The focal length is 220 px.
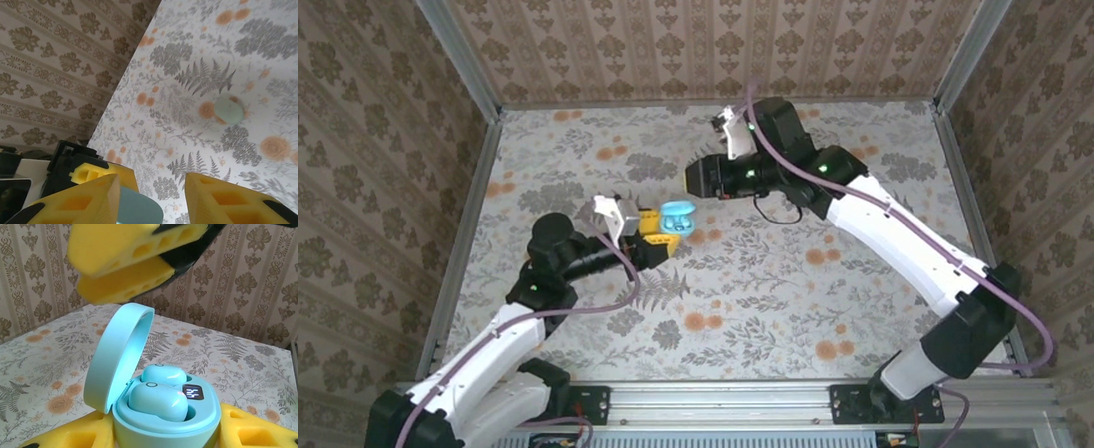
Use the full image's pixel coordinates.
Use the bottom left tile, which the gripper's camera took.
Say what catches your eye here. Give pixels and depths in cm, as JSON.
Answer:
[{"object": "small lit display", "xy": [192, 393], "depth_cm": 8.7}]

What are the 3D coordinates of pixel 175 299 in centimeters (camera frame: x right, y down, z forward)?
(9.9, -13.5, 82.0)

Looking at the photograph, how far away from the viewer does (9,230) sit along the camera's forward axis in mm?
560

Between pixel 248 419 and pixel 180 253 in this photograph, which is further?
pixel 180 253

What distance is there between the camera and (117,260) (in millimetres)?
90

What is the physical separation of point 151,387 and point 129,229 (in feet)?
0.186

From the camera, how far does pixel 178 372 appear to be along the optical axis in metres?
0.097

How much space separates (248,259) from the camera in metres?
0.650

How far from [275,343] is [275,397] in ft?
1.013

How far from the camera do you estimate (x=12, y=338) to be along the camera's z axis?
23.99 inches

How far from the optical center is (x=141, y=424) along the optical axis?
6.6cm

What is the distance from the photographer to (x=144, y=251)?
9.5cm

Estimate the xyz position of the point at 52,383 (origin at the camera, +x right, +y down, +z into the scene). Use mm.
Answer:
(-199, 99, 466)

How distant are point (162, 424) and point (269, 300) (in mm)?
725

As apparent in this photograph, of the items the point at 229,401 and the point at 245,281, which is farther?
the point at 245,281

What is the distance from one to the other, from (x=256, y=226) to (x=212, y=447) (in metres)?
0.697

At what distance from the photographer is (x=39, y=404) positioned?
16.45 inches

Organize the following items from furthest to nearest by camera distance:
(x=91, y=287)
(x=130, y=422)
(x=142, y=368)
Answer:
1. (x=142, y=368)
2. (x=91, y=287)
3. (x=130, y=422)
